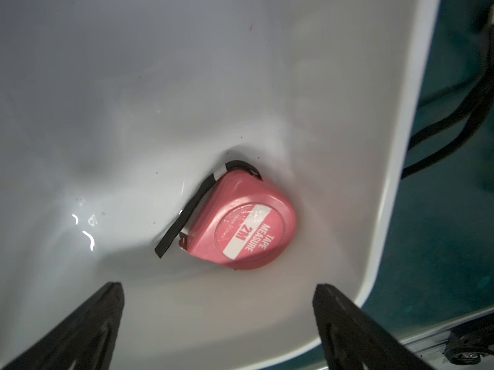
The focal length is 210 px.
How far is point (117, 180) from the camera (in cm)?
12.2
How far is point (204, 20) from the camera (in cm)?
9.5
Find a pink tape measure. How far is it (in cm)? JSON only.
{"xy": [244, 228], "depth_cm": 12.3}
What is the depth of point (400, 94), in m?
0.059
